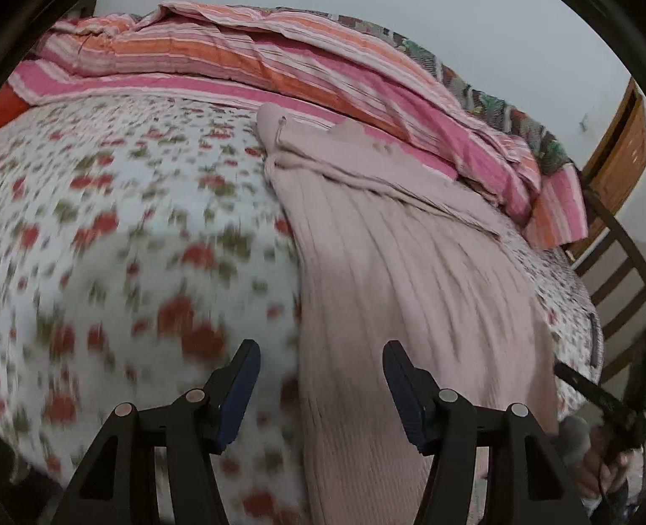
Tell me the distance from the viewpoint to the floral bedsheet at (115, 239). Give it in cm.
11.5
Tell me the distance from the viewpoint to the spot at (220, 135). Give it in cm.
24.7
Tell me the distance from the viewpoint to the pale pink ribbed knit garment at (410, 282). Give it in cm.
18.2
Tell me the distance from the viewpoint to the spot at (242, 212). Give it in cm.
16.7
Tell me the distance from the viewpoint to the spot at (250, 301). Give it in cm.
13.1
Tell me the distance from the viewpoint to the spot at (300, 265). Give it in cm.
15.6
